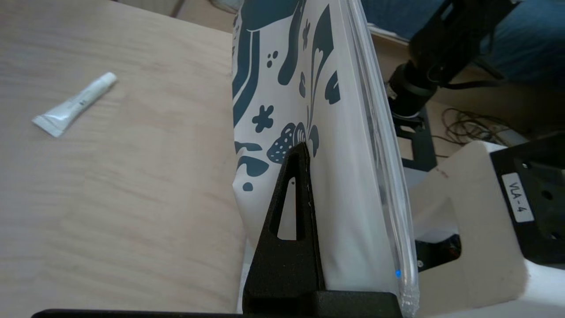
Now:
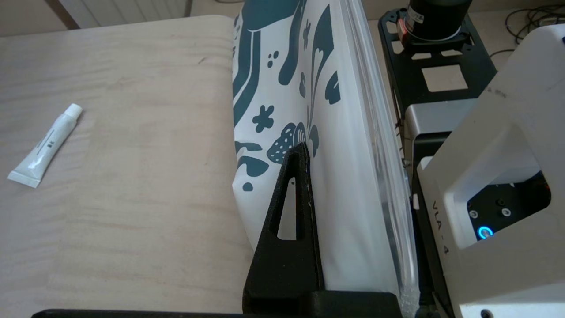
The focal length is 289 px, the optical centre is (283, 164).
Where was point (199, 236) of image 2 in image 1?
[208, 220]
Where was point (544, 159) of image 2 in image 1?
[463, 226]
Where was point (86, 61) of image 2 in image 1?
[124, 35]
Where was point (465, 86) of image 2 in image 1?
[412, 158]
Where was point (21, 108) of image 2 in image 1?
[49, 57]
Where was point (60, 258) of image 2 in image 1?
[73, 209]
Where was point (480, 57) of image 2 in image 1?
[427, 139]
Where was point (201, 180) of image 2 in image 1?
[217, 175]
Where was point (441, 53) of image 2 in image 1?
[401, 126]
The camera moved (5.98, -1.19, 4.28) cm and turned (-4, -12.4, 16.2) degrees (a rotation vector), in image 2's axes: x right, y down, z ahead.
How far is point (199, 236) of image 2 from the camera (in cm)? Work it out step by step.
In image 1: (208, 220)
Lens distortion: small
With the camera's turn undone = (208, 220) rotated by (4, 12.4, -16.2) degrees = (287, 208)
Disparity in x = 287 - 199 = 88 px
Pixels from centre = 287 - 283 = 4 px
Depth = (focal length · move right - pixels from centre · move ahead) / disparity = (289 · 5.98 - 4 · 4.28) / 88 = (1728.22 - 17.12) / 88 = 1711.1 / 88 = 19.4 cm
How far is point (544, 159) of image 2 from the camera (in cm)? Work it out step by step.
In image 1: (463, 226)
Lens distortion: small
With the camera's turn undone = (463, 226) rotated by (4, 12.4, -16.2) degrees = (573, 143)
Disparity in x = 573 - 544 = 29 px
Pixels from centre = 573 - 283 = 290 px
Depth = (focal length · move right - pixels from centre · move ahead) / disparity = (289 · 5.98 - 290 · 4.28) / 29 = (1728.22 - 1241.2) / 29 = 487.02 / 29 = 16.8 cm
